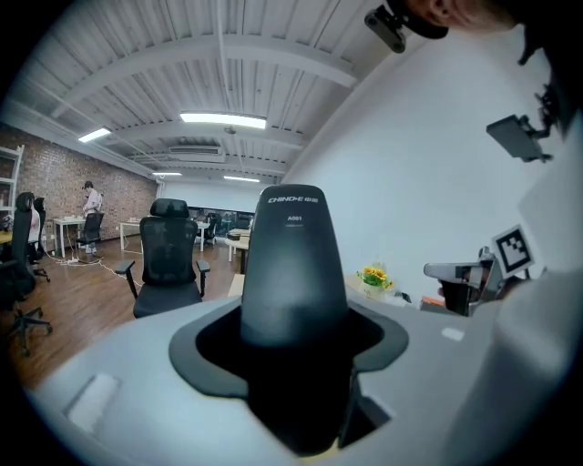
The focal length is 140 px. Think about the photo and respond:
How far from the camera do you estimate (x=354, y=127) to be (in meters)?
1.244

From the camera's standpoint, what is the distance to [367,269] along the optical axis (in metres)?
0.746

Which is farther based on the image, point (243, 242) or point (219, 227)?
point (219, 227)

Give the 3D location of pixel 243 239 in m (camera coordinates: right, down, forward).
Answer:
(-0.682, 0.114, 1.892)

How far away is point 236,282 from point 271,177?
15.650 feet

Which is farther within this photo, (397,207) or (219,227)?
(219,227)

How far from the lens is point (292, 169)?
3.695 meters

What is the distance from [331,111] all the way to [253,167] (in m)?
3.075

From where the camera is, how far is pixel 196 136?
8.561 ft

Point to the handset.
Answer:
[294, 272]

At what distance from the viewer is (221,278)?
7.299 ft

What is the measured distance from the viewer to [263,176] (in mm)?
4804

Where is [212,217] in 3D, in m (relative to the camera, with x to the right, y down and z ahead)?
(-2.523, -0.475, 4.033)

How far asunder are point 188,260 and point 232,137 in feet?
8.270

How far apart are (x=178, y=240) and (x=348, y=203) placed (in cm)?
165.0

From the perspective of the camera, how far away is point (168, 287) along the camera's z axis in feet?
2.905

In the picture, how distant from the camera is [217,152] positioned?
2.920 meters

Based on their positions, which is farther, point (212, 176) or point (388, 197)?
point (212, 176)
